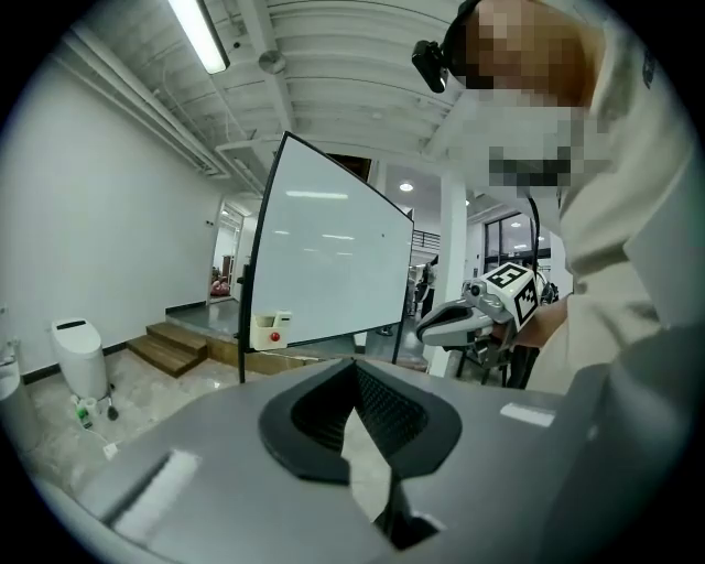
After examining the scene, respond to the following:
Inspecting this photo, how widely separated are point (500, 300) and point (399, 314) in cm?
121.7

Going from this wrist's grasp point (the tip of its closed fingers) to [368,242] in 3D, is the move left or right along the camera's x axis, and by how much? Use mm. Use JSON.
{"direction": "right", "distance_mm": 90}

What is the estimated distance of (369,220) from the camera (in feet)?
3.185

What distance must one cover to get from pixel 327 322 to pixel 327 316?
2.9 cm

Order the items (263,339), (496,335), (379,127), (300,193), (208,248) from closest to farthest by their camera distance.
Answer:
(496,335) < (263,339) < (300,193) < (379,127) < (208,248)

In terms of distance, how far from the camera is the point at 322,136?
1.559 m

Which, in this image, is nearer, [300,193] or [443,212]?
[300,193]

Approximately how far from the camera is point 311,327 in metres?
0.749

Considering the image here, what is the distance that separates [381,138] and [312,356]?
8.805 feet

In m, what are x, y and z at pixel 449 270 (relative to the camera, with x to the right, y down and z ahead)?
(1.073, -0.108, 1.668)

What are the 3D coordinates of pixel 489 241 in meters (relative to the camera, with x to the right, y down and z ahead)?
(6.500, -1.826, 6.441)

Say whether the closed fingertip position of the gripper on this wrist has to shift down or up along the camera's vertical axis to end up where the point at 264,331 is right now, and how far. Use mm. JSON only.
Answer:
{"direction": "down", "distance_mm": 114}

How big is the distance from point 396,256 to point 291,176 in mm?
891

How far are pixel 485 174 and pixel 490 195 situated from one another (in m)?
0.363

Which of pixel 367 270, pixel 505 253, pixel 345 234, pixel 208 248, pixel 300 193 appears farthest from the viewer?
pixel 505 253

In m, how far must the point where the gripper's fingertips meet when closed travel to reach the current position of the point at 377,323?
1.071

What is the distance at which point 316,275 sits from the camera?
748mm

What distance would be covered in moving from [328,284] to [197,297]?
3121mm

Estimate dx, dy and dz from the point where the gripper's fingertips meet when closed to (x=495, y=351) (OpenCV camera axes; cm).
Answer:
(21.4, 5.9, 8.9)

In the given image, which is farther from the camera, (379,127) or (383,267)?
(379,127)

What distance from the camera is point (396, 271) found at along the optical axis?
1249mm

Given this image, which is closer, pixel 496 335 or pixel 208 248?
pixel 496 335

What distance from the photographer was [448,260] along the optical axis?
66.24 inches

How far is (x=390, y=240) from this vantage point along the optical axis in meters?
1.151

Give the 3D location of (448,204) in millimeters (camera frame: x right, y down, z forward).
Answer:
(1165, -918, 1736)

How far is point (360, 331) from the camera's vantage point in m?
1.012

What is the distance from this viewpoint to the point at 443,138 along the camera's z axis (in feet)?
4.353
